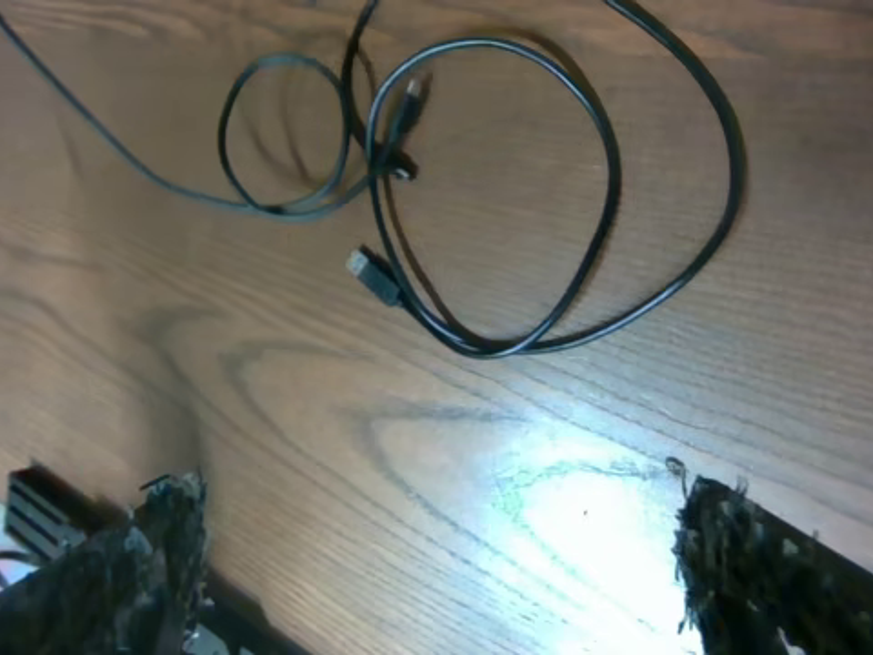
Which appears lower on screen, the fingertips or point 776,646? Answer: point 776,646
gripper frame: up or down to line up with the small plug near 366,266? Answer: down
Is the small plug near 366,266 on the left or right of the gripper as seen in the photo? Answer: left
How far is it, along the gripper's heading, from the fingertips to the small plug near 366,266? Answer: about 24.9 centimetres
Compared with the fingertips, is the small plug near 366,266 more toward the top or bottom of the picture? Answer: top
